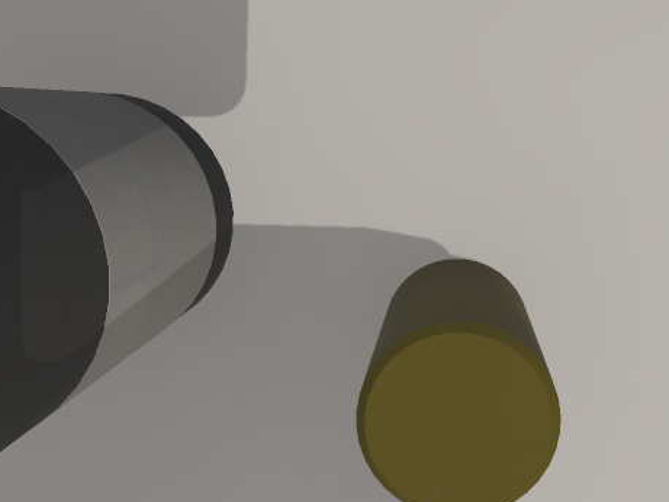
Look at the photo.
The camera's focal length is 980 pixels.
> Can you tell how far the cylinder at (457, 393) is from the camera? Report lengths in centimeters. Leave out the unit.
13.6
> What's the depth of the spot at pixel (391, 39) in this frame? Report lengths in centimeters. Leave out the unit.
19.2
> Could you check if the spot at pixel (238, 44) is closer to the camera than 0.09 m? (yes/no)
No.
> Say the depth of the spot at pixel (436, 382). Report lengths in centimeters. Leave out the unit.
13.6
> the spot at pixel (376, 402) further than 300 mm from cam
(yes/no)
No.
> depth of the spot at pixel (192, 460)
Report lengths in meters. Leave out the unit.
0.208
